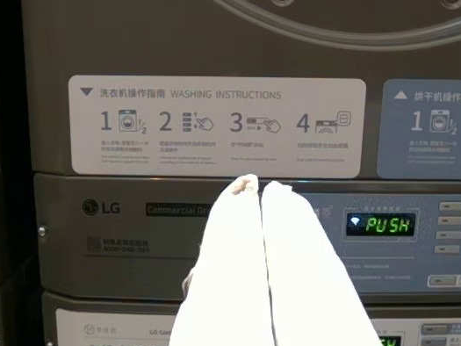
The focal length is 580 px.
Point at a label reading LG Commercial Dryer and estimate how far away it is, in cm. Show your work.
Location: (157, 125)
Opposite edges: (70, 124), (363, 128)
Size in pixels = √((363 − 70)² + (128 − 124)²) = 293 px
True size ≈ 28.6 cm
Distance = focal length × true size / size in pixels = 580 × 28.6 / 293 = 56.6 cm
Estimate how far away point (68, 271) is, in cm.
60.8
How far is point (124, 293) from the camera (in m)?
0.608
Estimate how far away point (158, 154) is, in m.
0.568
